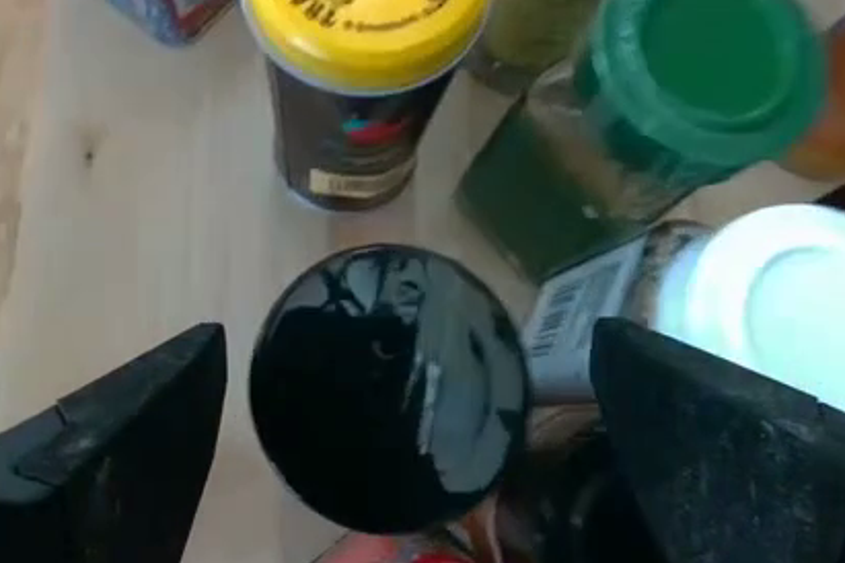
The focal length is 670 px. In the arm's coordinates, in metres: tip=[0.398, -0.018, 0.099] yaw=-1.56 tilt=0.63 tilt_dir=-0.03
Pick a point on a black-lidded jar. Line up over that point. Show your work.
Black-lidded jar: at (385, 395)
Going straight down, the gripper lands at: (401, 347)
Offset right in the image ≈ -0.003 m
Offset up in the image ≈ -0.007 m
Image right, in the arm's axes = (cos(yaw), sin(yaw)) = (cos(-1.56), sin(-1.56)) = (0.011, -1.000)
Image up, in the arm's axes = (-sin(yaw), cos(yaw)) = (1.000, 0.011)
Move = offset right · image right + offset up · image up = -0.003 · (0.011, -1.000) + (-0.007) · (1.000, 0.011) = (-0.007, 0.003) m
New position = tip + move = (0.398, -0.018) + (-0.007, 0.003) = (0.391, -0.015) m
Distance to move = √((-0.007)² + 0.003²) = 0.008 m
Lined up to begin with (within 0.02 m)? 0.008 < 0.02, so yes
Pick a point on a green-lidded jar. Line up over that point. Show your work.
Green-lidded jar: at (700, 52)
Going straight down, the gripper lands at: (401, 347)
Offset right in the image ≈ 0.057 m
Offset up in the image ≈ 0.053 m
Image right, in the arm's axes = (cos(yaw), sin(yaw)) = (cos(-1.56), sin(-1.56)) = (0.011, -1.000)
Image up, in the arm's axes = (-sin(yaw), cos(yaw)) = (1.000, 0.011)
Move = offset right · image right + offset up · image up = 0.057 · (0.011, -1.000) + 0.053 · (1.000, 0.011) = (0.054, -0.056) m
New position = tip + move = (0.398, -0.018) + (0.054, -0.056) = (0.452, -0.074) m
Distance to move = √(0.054² + (-0.056)²) = 0.078 m
Lined up to begin with (within 0.02 m)? 0.078 ≥ 0.02, so no
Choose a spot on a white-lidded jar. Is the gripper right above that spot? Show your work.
White-lidded jar: at (809, 309)
Going straight down, the gripper lands at: (401, 347)
Offset right in the image ≈ 0.070 m
Offset up in the image ≈ 0.006 m
Image right, in the arm's axes = (cos(yaw), sin(yaw)) = (cos(-1.56), sin(-1.56)) = (0.011, -1.000)
Image up, in the arm's axes = (-sin(yaw), cos(yaw)) = (1.000, 0.011)
Move = offset right · image right + offset up · image up = 0.070 · (0.011, -1.000) + 0.006 · (1.000, 0.011) = (0.007, -0.070) m
New position = tip + move = (0.398, -0.018) + (0.007, -0.070) = (0.405, -0.088) m
Distance to move = √(0.007² + (-0.070)²) = 0.070 m
Lined up (within 0.02 m)? 0.070 ≥ 0.02, so no
